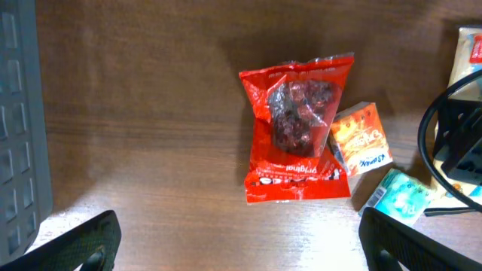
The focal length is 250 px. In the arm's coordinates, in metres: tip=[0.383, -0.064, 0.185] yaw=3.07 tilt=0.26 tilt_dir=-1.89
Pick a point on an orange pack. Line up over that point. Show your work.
Orange pack: at (358, 143)
Going straight down, the gripper lands at: (230, 131)
Offset right in the picture ≈ 0.142 m
Offset up in the picture ≈ -0.010 m
Picture right, in the arm's axes = (cos(yaw), sin(yaw)) = (cos(3.07), sin(3.07)) = (-0.997, 0.072)
Picture up, in the arm's axes = (-sin(yaw), cos(yaw)) = (-0.072, -0.997)
Move = offset right × picture right + offset up × picture up = 0.142 × (-0.997, 0.072) + (-0.010) × (-0.072, -0.997) = (-0.141, 0.020) m
Target = tip + move = (0.383, -0.064) + (-0.141, 0.020) = (0.242, -0.044) m
Distance to move = √((-0.141)² + 0.020²) = 0.142 m
Lined up already (within 0.02 m)? 0.142 ≥ 0.02, so no
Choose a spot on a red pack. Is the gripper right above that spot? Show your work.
Red pack: at (297, 172)
Going straight down, the gripper lands at: (230, 131)
Offset right in the picture ≈ 0.067 m
Offset up in the picture ≈ -0.035 m
Picture right, in the arm's axes = (cos(yaw), sin(yaw)) = (cos(3.07), sin(3.07)) = (-0.997, 0.072)
Picture up, in the arm's axes = (-sin(yaw), cos(yaw)) = (-0.072, -0.997)
Move = offset right × picture right + offset up × picture up = 0.067 × (-0.997, 0.072) + (-0.035) × (-0.072, -0.997) = (-0.064, 0.040) m
Target = tip + move = (0.383, -0.064) + (-0.064, 0.040) = (0.319, -0.024) m
Distance to move = √((-0.064)² + 0.040²) = 0.075 m
Lined up (within 0.02 m)? 0.075 ≥ 0.02, so no
